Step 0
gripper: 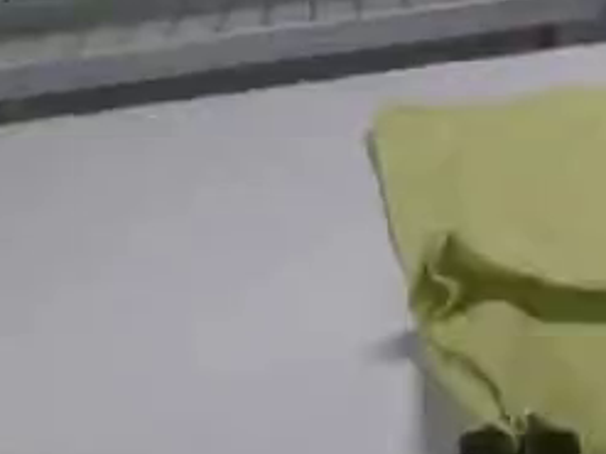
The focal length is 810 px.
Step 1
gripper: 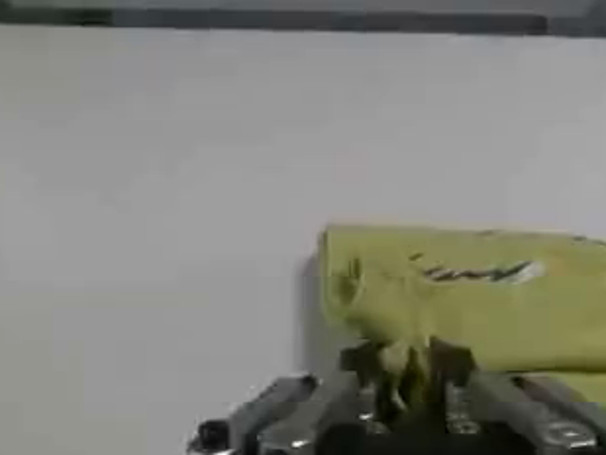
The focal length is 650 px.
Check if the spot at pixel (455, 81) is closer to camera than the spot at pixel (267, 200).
no

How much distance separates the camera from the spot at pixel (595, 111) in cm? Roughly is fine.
roughly 41cm

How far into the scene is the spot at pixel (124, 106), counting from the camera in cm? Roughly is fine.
roughly 43cm

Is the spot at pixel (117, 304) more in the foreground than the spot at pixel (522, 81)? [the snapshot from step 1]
yes

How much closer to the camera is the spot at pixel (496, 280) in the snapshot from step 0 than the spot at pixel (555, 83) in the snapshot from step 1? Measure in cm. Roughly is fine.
16cm

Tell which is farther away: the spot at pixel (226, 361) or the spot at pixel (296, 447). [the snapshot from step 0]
the spot at pixel (226, 361)

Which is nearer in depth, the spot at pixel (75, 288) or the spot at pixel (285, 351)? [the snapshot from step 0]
the spot at pixel (285, 351)

